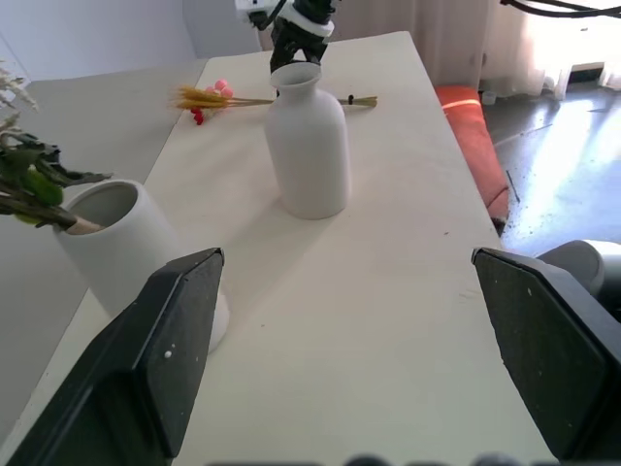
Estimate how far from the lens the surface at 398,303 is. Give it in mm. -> Depth: 308mm.
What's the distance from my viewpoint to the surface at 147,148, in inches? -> I'd estimate 21.5in.
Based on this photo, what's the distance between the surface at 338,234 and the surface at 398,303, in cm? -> Looks like 9.6cm.
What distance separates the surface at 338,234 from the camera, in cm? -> Estimated at 37.2cm.
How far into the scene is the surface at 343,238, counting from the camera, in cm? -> The depth is 36.8cm.
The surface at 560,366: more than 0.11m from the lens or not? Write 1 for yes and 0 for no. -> 0
